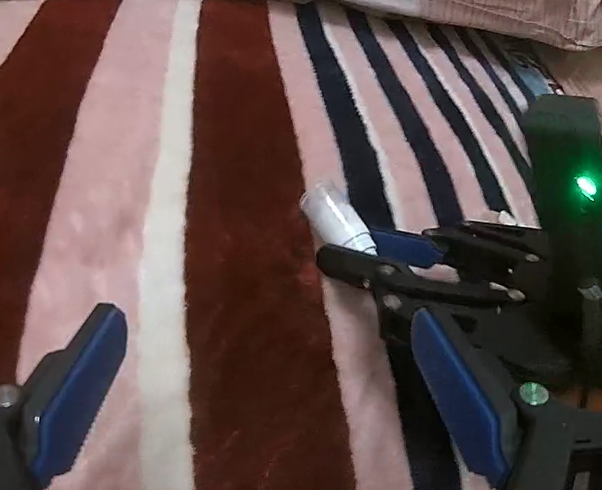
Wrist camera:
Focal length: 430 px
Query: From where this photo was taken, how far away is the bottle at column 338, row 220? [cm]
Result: 23.9 cm from the camera.
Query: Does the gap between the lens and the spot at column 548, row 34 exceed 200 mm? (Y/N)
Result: Y.
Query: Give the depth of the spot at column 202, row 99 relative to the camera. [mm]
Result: That's 283 mm.
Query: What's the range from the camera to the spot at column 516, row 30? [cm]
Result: Somewhere near 49.3 cm.
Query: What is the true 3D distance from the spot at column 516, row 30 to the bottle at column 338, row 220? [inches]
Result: 18.9 in or so.
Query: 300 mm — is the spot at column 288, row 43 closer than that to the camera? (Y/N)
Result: N.
